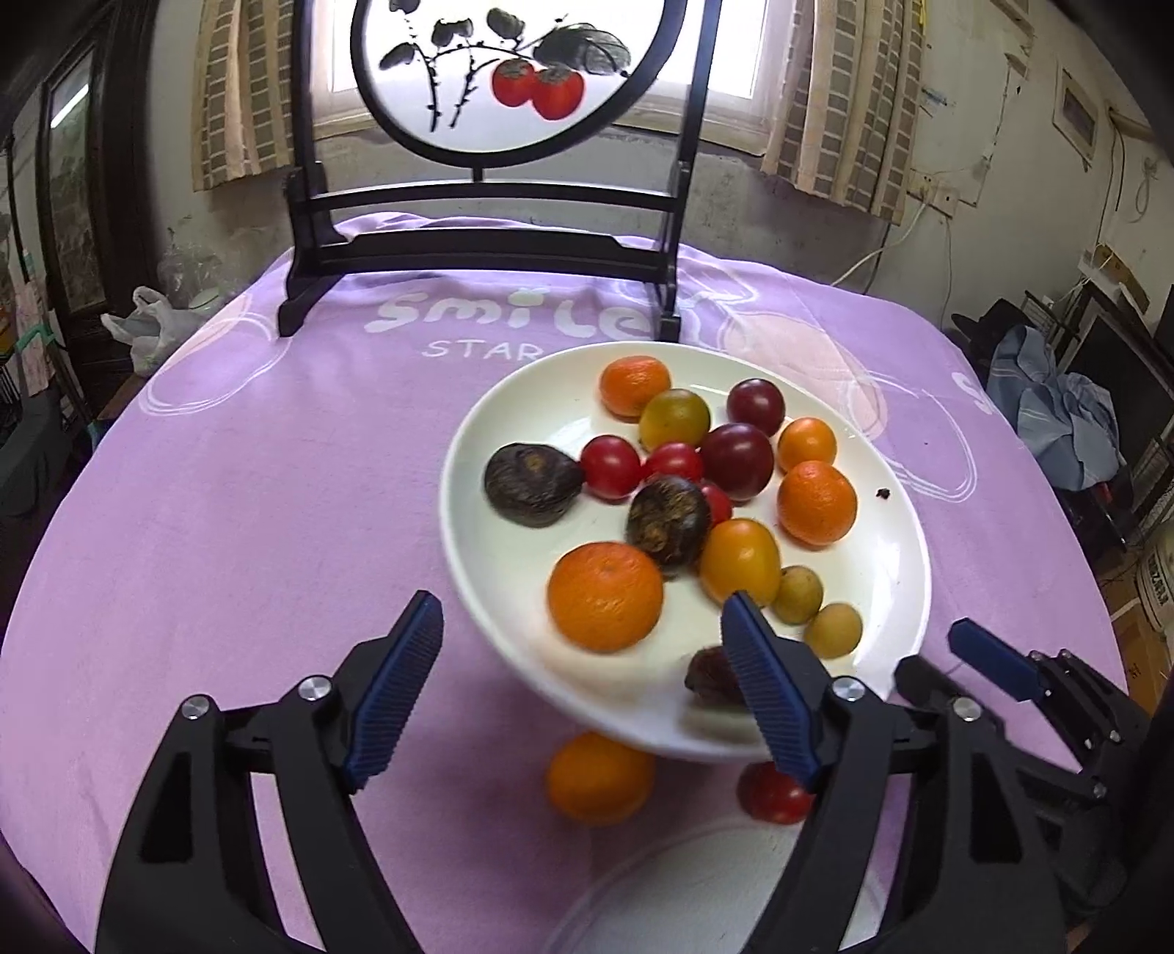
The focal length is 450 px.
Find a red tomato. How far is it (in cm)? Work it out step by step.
Position in the image: (609, 461)
Opposite edges: (602, 435), (621, 499)
Span in the image = √((621 − 602)² + (499 − 435)²) = 67 px
Actual span ≈ 3.3 cm
Distance = focal length × actual span ÷ span in the image = 450 × 3.3 ÷ 67 = 22.2 cm
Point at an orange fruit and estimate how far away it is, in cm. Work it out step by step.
Position in the image: (605, 591)
Opposite edges: (547, 596), (662, 596)
Span in the image = 662 − 547 = 115 px
Actual span ≈ 4.3 cm
Distance = focal length × actual span ÷ span in the image = 450 × 4.3 ÷ 115 = 16.8 cm
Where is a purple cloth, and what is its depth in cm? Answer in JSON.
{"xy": [250, 525], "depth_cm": 19.8}
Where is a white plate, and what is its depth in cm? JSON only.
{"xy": [633, 697], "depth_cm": 15.8}
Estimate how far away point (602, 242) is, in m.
0.357
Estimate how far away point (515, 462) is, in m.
0.207
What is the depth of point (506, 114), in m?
0.262
